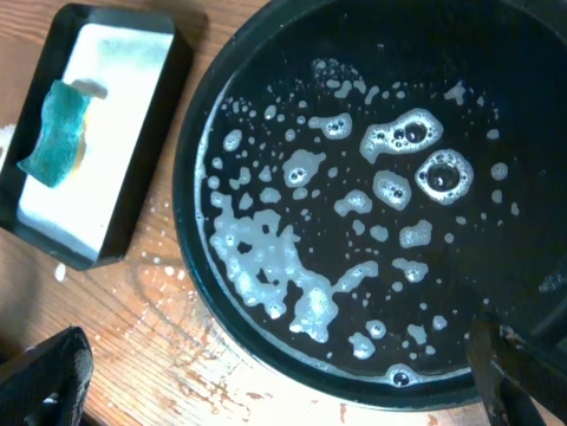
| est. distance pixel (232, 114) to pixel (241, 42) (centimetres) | 7 |
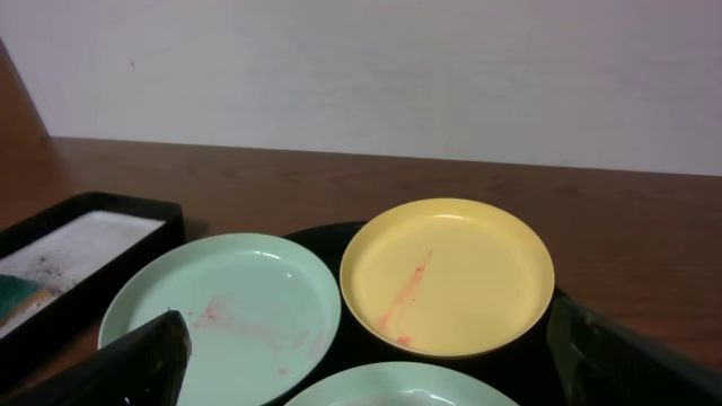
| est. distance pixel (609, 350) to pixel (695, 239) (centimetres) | 47 |
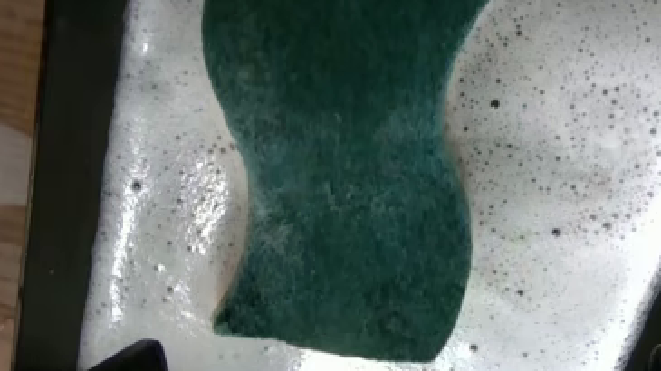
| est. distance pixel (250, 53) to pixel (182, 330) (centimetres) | 9 |
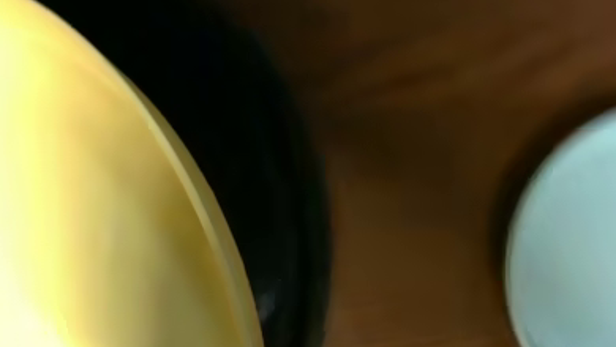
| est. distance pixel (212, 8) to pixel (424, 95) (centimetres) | 13 |
